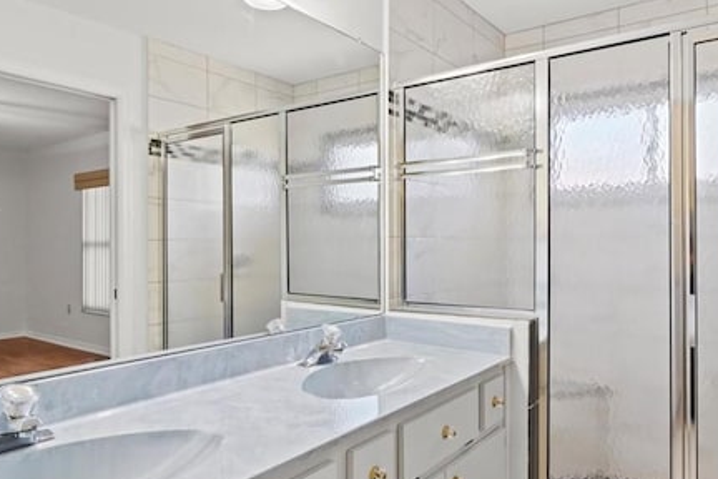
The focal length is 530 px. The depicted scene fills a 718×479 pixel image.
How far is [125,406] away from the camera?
49.7 inches

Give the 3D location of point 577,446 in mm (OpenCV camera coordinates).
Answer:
(746, 705, 1751)

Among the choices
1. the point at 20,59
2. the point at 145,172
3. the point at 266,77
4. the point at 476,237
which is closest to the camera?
the point at 20,59

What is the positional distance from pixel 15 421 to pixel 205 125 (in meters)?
0.85

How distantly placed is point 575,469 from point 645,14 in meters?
2.19

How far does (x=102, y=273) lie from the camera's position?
130 centimetres

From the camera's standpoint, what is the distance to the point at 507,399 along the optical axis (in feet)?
5.87

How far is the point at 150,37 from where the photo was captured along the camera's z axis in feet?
4.57

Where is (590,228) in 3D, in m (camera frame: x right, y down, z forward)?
(0.78, -0.04, 1.73)

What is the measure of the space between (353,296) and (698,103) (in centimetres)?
132

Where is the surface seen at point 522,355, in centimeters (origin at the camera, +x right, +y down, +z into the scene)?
(57, 40, 180)

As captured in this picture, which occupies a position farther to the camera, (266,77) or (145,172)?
(266,77)

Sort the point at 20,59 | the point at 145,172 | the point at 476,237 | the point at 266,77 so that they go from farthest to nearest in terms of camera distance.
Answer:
the point at 476,237
the point at 266,77
the point at 145,172
the point at 20,59

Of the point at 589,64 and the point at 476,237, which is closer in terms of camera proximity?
the point at 589,64

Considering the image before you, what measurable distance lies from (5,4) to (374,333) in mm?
1459

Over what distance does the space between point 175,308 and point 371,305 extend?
2.78 feet

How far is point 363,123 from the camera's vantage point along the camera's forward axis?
2.10 meters

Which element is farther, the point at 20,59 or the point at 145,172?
the point at 145,172

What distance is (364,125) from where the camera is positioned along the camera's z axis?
6.90ft

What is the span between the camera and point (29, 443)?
1011 millimetres

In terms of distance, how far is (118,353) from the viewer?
131 centimetres

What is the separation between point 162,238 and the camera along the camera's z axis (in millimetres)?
1418

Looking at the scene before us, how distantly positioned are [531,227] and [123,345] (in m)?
1.35
